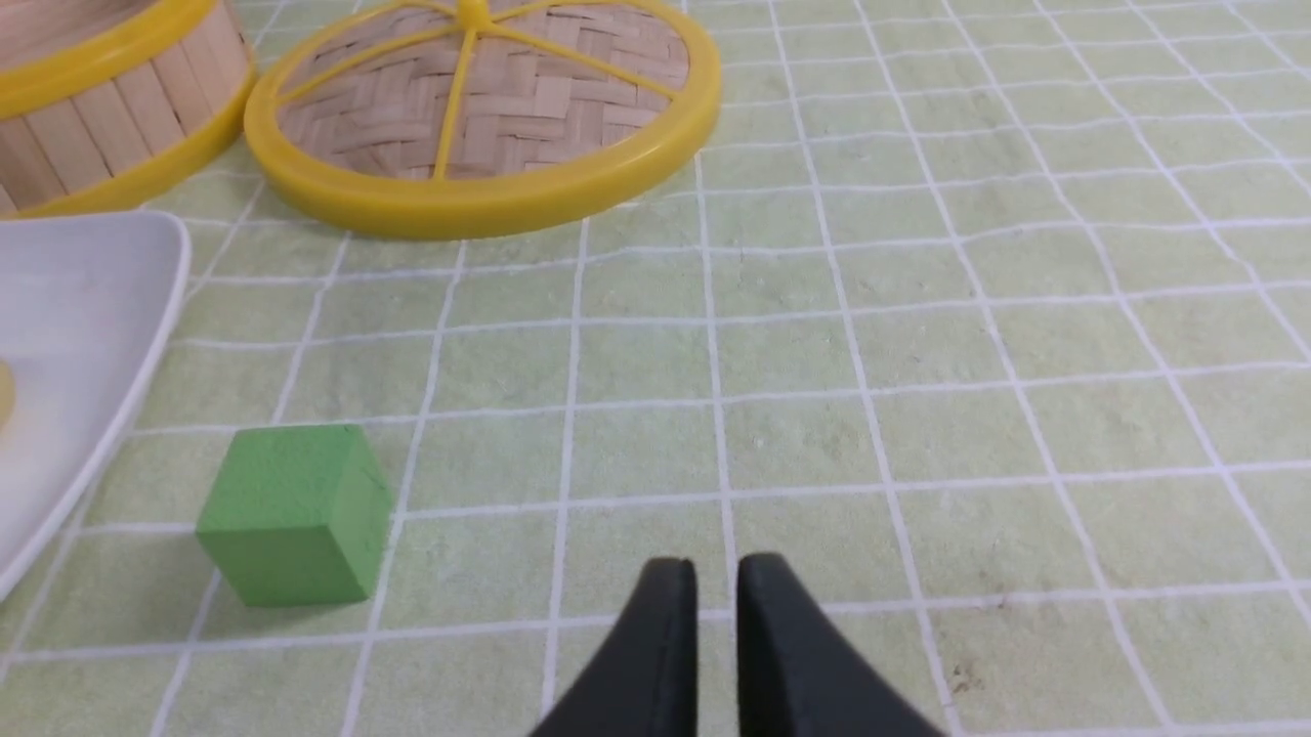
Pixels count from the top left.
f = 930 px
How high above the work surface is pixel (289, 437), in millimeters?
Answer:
36mm
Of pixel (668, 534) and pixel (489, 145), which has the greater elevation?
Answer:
pixel (489, 145)
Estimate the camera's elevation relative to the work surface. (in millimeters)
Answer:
218mm
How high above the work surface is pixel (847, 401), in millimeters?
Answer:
0mm
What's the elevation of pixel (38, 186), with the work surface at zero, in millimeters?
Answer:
23mm
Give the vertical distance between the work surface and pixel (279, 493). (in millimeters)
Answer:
35mm
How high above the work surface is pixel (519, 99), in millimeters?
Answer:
27mm
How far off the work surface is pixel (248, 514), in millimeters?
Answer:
35mm
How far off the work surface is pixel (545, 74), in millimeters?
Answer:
30mm
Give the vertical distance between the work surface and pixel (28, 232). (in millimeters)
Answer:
21mm
